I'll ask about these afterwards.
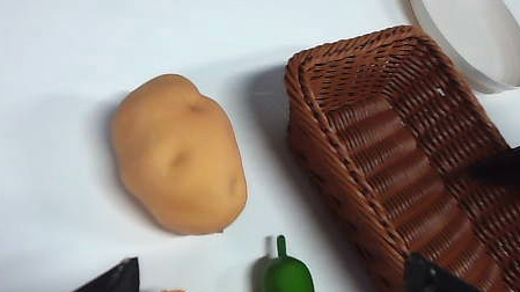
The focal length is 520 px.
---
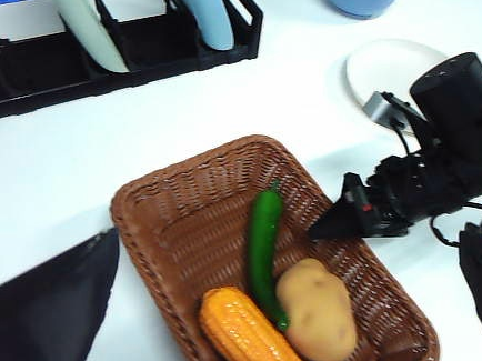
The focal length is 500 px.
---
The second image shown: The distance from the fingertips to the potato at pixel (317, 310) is 33.1 cm.
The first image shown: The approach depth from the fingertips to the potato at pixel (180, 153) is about 13.9 cm.
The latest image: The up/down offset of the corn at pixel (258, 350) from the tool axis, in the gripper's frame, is 23.6 cm down.
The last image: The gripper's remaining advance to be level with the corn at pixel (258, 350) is 21.4 cm.
